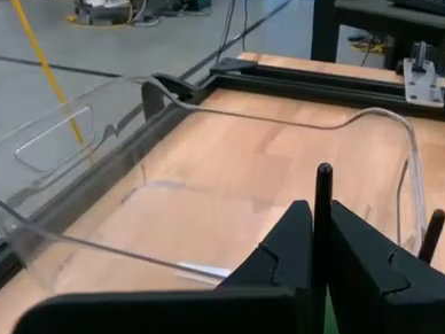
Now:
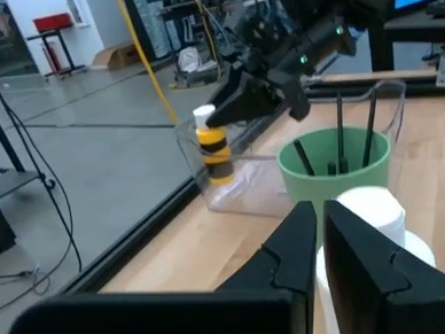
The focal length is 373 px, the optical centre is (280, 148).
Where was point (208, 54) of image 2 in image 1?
out of view
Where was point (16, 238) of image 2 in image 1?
out of view
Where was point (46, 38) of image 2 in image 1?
out of view
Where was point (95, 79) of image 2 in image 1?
out of view
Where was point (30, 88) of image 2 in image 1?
out of view
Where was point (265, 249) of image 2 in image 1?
on the gripper
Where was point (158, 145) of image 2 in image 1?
[44, 89]
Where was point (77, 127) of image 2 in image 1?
out of view
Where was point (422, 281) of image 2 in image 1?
on the gripper
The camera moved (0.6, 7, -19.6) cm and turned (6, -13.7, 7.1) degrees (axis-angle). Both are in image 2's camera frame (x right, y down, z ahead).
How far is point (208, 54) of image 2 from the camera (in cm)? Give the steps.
In image 1: out of view, so can't triangulate
Estimated depth ~ 474.9 cm
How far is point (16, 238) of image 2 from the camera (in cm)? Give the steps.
In image 1: out of view, so can't triangulate
Estimated depth ~ 217.8 cm
